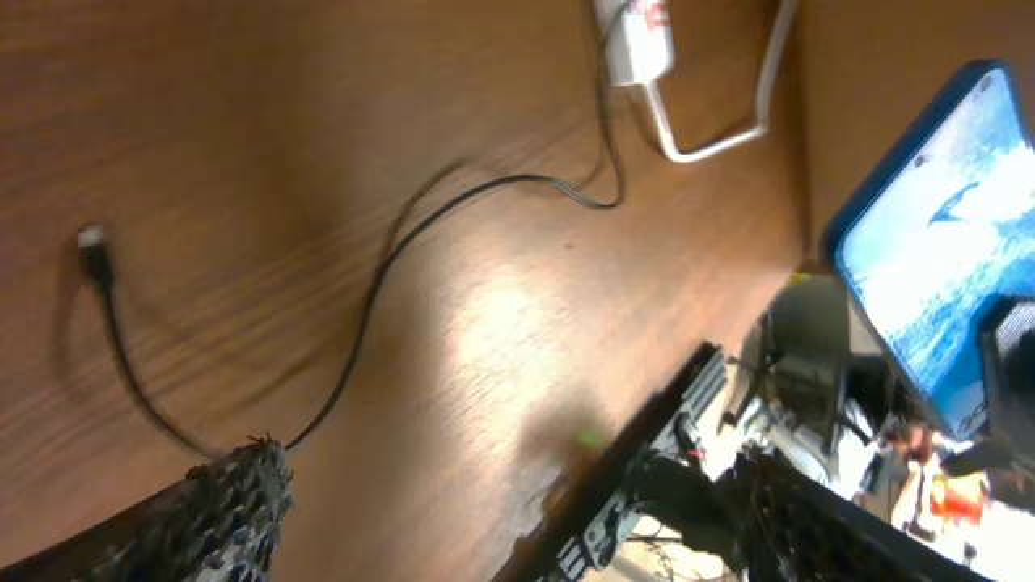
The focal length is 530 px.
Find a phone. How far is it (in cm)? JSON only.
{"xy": [929, 244], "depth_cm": 17.1}
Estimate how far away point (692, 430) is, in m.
0.59
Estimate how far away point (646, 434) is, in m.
0.57
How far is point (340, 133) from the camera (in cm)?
30.9
